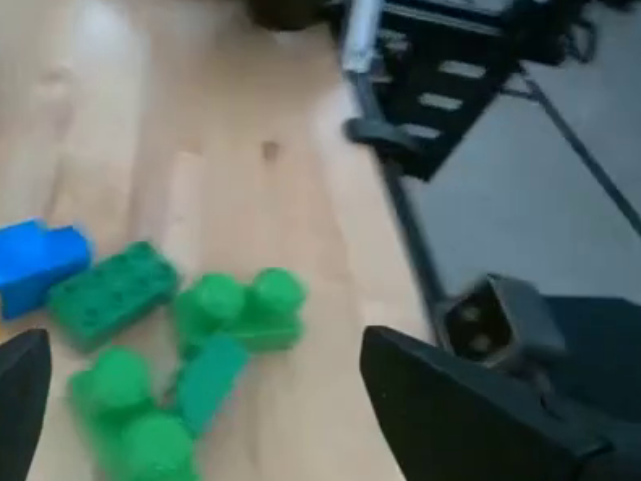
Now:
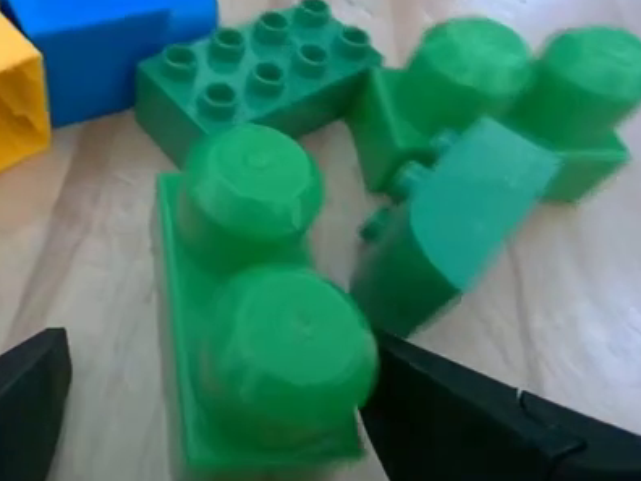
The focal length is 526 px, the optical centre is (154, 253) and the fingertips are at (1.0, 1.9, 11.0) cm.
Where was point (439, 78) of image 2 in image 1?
[199, 308]
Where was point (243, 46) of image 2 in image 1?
[104, 278]
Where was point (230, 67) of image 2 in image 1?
[97, 292]
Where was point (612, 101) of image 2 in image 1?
[280, 311]
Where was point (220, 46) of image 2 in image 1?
[92, 279]
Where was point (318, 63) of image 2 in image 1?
[143, 287]
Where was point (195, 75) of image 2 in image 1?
[78, 299]
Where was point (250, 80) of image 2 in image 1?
[108, 301]
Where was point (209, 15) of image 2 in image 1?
[85, 258]
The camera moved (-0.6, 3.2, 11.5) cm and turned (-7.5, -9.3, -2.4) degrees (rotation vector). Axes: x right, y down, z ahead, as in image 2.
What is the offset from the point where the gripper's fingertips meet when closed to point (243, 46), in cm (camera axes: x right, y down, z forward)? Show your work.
In image 1: (104, 278)
Lens distortion: small
Without the rotation = (104, 278) rotated by (7.5, 9.3, 2.4) degrees = (190, 209)
Parallax in y = 209 - 46 = 163 px
Pixels from centre = 209 - 253 = -44 px
Depth = (focal length * move down - pixels from centre * move ahead) / parallax = (526 * 3.2 - (-44) * 11.5) / 163 = (1683.2 - (-506)) / 163 = 2189.2 / 163 = 13.4 cm
Right of the camera = (x - centre x) * depth / focal length = (243 - 154) * 13.4 / 526 = 2.3 cm
Down from the camera = (y - centre y) * depth / focal length = (46 - 253) * 13.4 / 526 = -5.3 cm
From the fingertips = (right, down, depth) - fingertips = (2.3, -5.3, 13.4) - (1.0, 1.9, 11.0) = (1.3, -7.2, 2.4) cm
Between the fingers? no
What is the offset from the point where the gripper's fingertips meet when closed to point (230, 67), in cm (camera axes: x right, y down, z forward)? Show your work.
In image 1: (97, 292)
Lens distortion: small
Without the rotation = (97, 292) rotated by (7.5, 9.3, 2.4) degrees = (183, 222)
Parallax in y = 222 - 67 = 155 px
Pixels from centre = 222 - 253 = -31 px
Depth = (focal length * move down - pixels from centre * move ahead) / parallax = (526 * 3.2 - (-31) * 11.5) / 155 = (1683.2 - (-356.5)) / 155 = 2039.7 / 155 = 13.2 cm
Right of the camera = (x - centre x) * depth / focal length = (230 - 154) * 13.2 / 526 = 1.9 cm
Down from the camera = (y - centre y) * depth / focal length = (67 - 253) * 13.2 / 526 = -4.7 cm
From the fingertips = (right, down, depth) - fingertips = (1.9, -4.7, 13.2) - (1.0, 1.9, 11.0) = (0.9, -6.6, 2.2) cm
Between the fingers? no
